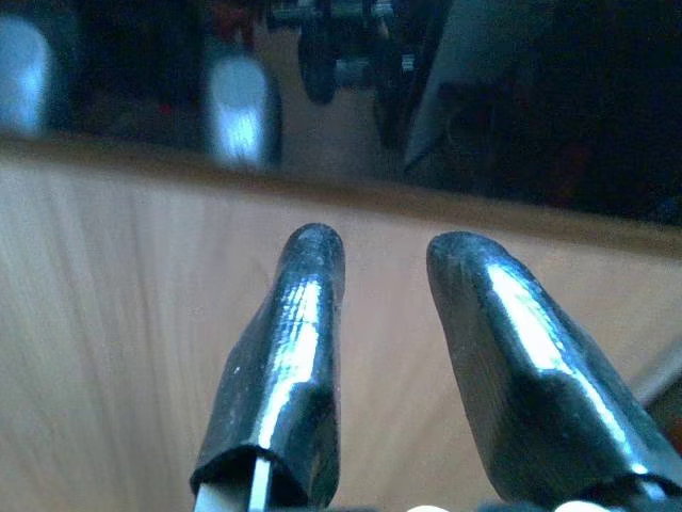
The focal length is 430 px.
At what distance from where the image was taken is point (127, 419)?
0.334 meters

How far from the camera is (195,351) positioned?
0.925 ft

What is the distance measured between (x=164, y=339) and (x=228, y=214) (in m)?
0.112

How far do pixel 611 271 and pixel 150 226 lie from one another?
9.61 inches

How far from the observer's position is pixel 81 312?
26.0cm

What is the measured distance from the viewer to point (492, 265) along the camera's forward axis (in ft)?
0.237

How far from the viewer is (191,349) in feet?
0.920

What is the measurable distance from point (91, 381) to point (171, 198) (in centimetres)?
17.8

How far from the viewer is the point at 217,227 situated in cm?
22.0

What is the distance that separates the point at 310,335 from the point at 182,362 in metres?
0.258

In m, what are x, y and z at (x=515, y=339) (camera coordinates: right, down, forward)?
(0.025, 0.013, 0.061)

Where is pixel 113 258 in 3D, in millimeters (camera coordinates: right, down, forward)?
(-125, 6, 235)

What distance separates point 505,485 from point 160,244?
20.7cm

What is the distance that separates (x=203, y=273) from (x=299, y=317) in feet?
0.628

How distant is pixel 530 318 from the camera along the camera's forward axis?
0.062m

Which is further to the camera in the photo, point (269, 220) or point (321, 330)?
point (269, 220)

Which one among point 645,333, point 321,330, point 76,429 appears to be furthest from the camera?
point 76,429

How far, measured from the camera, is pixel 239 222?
21.8 cm

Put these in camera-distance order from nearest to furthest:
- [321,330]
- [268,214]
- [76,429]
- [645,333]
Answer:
[321,330] < [268,214] < [645,333] < [76,429]

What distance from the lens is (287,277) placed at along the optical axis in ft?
0.234

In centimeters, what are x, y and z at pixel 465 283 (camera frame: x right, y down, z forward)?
(2.2, 0.6, 7.5)

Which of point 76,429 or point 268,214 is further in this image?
point 76,429

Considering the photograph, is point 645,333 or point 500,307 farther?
point 645,333
